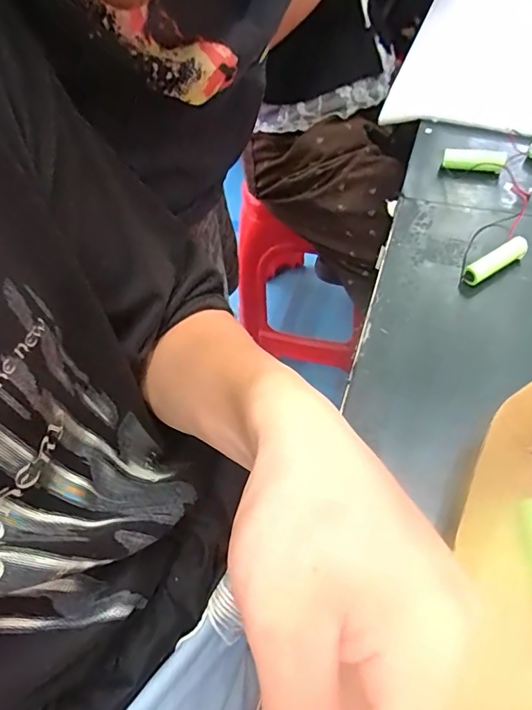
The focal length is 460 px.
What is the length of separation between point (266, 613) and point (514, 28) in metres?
0.713

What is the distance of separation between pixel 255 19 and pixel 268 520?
34.1cm

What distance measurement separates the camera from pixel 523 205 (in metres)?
0.383

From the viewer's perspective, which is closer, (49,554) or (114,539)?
(49,554)

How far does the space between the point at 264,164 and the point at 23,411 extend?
2.141 feet

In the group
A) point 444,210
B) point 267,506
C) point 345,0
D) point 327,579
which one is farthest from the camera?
point 345,0

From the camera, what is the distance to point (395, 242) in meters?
0.378

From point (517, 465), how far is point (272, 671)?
21.5cm

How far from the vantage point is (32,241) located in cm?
19.7

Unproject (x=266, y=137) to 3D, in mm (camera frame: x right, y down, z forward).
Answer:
(3, -312, 734)

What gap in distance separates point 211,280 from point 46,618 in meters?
0.221

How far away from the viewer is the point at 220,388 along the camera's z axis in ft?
0.725

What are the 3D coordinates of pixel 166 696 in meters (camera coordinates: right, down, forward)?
(-0.083, 0.283, 0.349)

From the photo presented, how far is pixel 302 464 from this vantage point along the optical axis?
5.45 inches

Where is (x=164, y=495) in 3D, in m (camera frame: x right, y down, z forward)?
(-0.069, 0.098, 0.309)

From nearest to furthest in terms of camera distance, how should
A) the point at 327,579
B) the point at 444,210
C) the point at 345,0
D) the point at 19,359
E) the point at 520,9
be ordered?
the point at 327,579
the point at 19,359
the point at 444,210
the point at 520,9
the point at 345,0

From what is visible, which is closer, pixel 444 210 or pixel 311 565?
pixel 311 565

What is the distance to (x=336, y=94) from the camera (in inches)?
27.69

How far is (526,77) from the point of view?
625 mm

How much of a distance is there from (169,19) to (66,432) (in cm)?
25.6

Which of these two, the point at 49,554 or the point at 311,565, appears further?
the point at 49,554

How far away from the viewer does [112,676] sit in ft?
1.030

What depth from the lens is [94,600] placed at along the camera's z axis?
0.865 ft
